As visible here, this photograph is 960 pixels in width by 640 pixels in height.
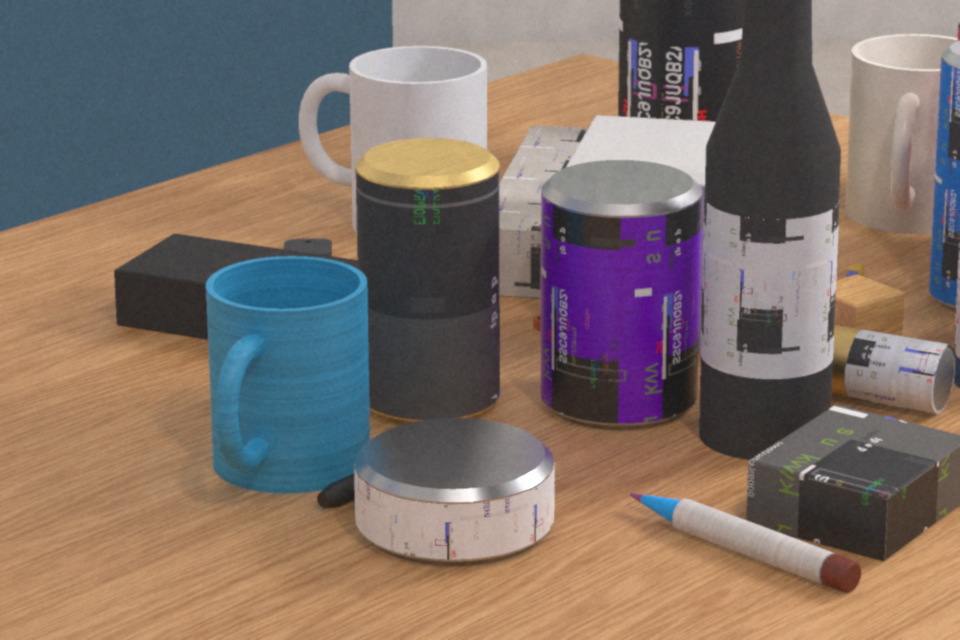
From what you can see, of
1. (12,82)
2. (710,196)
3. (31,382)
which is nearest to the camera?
(710,196)

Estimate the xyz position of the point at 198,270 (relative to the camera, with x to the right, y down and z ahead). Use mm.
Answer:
(-141, -25, 1504)

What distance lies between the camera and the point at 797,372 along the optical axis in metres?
1.341

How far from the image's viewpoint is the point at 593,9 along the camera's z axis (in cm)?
452.1

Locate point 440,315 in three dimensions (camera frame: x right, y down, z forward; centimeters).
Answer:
(-1.8, -0.2, 137.0)

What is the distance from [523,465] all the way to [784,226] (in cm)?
16.2

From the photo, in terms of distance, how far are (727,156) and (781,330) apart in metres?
0.082

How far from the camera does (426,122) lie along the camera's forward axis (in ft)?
5.260

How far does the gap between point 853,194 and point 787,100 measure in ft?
1.203

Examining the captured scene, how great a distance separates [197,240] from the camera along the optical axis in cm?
154.7

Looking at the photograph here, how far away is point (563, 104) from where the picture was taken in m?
1.879

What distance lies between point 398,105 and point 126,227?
175 millimetres

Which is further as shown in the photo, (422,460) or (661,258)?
(661,258)

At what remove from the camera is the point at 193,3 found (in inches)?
128.70

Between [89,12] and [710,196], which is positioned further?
[89,12]

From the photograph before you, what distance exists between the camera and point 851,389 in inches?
55.44

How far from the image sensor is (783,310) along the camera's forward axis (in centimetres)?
132.8
